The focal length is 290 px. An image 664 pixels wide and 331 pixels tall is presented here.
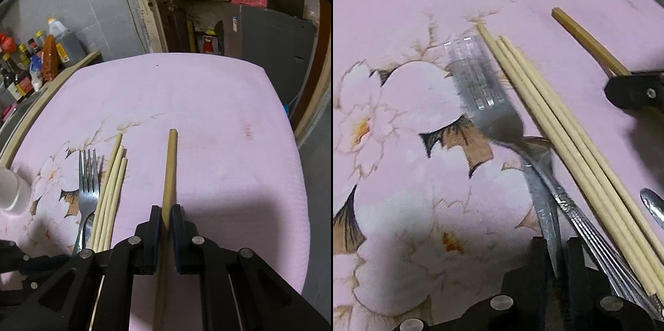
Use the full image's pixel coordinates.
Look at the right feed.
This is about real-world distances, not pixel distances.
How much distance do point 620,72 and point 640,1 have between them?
0.13 metres

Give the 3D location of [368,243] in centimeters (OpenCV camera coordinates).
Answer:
(-5.7, 3.2, 11.2)

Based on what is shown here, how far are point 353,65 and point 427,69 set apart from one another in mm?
51

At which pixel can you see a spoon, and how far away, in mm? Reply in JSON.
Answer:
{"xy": [547, 213], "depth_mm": 126}

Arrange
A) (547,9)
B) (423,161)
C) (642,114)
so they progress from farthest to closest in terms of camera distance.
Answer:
1. (547,9)
2. (642,114)
3. (423,161)

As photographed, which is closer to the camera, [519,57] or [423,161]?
[423,161]

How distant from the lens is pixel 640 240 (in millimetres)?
120

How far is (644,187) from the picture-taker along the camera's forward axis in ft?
0.44

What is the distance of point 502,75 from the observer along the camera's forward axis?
0.16 metres

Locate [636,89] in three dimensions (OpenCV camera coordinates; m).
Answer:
(0.073, -0.042, 0.139)

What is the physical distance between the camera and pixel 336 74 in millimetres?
156

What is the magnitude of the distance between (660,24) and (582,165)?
0.18 meters

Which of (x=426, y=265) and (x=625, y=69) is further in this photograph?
(x=625, y=69)

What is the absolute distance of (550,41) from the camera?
0.18m

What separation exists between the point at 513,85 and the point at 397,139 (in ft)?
0.23

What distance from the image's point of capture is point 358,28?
176 mm

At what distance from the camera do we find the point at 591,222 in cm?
12.6

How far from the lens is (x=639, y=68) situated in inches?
6.88
